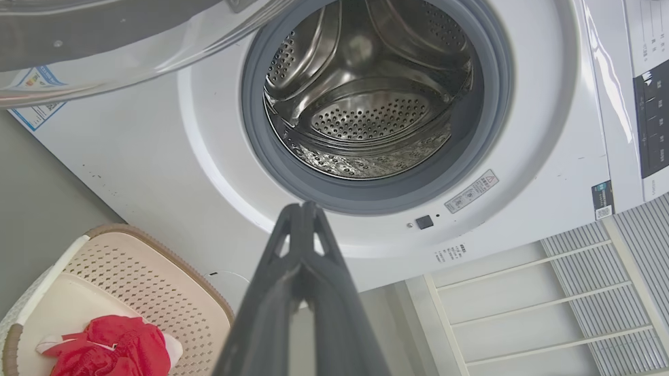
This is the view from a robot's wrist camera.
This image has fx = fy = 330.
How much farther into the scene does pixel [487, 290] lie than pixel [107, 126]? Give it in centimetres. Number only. 124.7
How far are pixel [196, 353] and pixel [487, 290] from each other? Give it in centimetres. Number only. 155.0
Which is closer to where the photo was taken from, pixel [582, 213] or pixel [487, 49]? pixel [487, 49]
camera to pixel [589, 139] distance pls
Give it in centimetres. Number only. 44.2
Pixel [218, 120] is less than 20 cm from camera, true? nope
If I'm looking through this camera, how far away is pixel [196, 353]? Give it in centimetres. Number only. 53.4
